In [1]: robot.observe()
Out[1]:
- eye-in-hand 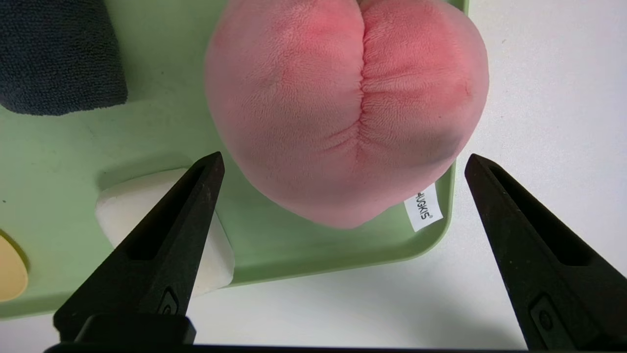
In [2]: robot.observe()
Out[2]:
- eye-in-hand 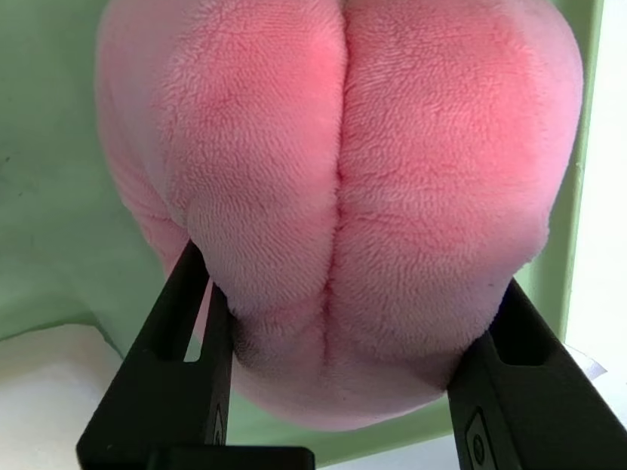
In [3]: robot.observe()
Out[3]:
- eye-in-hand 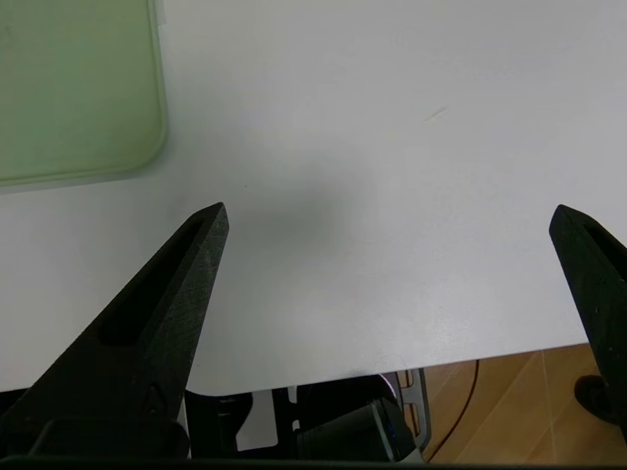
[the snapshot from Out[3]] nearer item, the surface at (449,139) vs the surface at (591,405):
the surface at (449,139)
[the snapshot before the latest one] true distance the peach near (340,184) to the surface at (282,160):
11 millimetres
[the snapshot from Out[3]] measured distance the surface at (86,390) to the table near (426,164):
284 millimetres
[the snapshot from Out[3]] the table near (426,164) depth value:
317 millimetres
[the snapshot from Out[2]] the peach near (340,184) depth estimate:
81 millimetres
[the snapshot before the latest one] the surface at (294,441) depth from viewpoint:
212 millimetres
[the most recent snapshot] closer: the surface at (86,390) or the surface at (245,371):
the surface at (86,390)
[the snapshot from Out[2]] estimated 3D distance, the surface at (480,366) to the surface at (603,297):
147 millimetres
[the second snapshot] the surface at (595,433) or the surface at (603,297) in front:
the surface at (595,433)
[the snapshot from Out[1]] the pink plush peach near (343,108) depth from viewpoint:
114 millimetres
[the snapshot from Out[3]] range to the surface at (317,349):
314 millimetres
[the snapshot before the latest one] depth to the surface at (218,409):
84 millimetres
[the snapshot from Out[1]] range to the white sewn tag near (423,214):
233 millimetres
